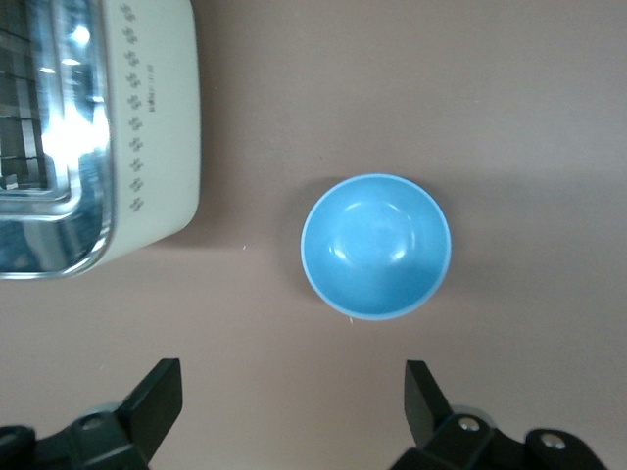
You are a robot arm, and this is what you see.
to reach the blue bowl seen at (375, 242) the gripper should move how much each direction in its frame
A) 68 mm right, 40 mm down, 215 mm forward
B) 68 mm left, 40 mm down, 215 mm forward
C) 68 mm left, 40 mm up, 215 mm forward
D) 68 mm right, 40 mm up, 215 mm forward
D)
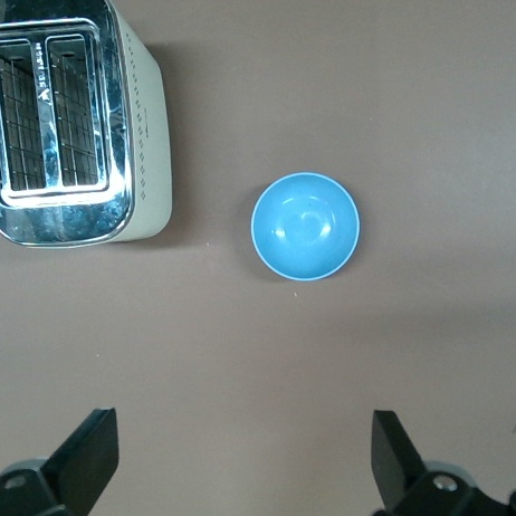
to reach the blue bowl seen at (306, 220) the gripper should move how much each direction in its frame
A) 56 mm right, 95 mm up, 420 mm forward
B) 56 mm right, 95 mm down, 420 mm forward
C) 56 mm left, 95 mm down, 420 mm forward
D) 56 mm left, 95 mm up, 420 mm forward
A)
